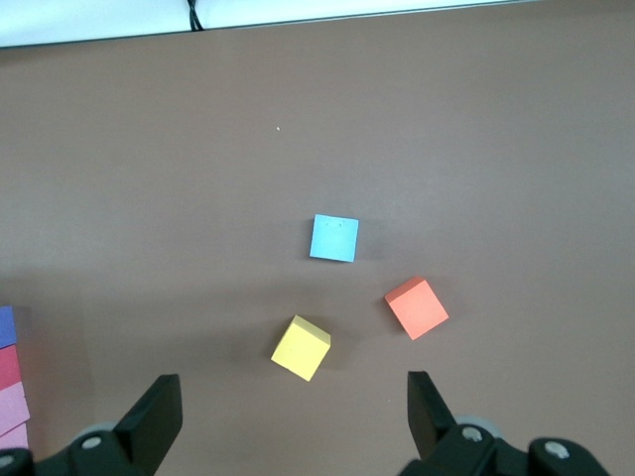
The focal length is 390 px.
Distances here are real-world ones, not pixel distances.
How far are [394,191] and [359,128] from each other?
0.364 feet

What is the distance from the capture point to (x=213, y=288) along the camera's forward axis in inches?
23.38

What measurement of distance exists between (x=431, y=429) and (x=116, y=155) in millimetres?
624

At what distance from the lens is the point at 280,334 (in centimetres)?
59.2

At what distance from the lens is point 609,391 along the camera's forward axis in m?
0.582

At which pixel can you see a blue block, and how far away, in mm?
(334, 239), 532 mm

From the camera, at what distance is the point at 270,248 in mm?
591

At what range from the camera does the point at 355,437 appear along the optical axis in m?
0.591

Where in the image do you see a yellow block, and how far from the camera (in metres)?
(300, 347), 0.531 metres

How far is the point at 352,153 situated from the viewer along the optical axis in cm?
58.8

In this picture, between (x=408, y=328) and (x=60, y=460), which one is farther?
(x=408, y=328)

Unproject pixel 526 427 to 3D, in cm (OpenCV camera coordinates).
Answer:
(31.8, 29.0, 58.5)

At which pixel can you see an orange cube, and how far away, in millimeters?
(417, 308), 536 millimeters

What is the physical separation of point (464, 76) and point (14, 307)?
0.790 meters

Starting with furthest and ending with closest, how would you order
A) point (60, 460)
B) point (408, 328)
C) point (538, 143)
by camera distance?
1. point (538, 143)
2. point (408, 328)
3. point (60, 460)

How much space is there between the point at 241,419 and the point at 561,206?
59.2 cm

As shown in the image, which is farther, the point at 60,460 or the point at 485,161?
the point at 485,161

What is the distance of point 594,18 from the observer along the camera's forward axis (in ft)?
1.900

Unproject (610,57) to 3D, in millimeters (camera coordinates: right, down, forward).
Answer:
(442, -278, 579)

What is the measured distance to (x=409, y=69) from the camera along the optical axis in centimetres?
58.6
